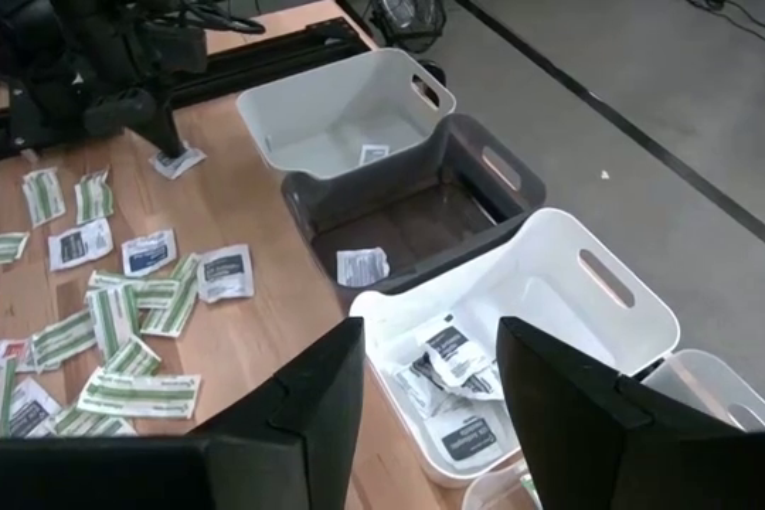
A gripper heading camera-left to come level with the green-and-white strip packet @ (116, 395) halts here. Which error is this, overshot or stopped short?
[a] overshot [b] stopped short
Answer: b
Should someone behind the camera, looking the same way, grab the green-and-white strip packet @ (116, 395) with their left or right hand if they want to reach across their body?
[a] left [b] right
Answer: b
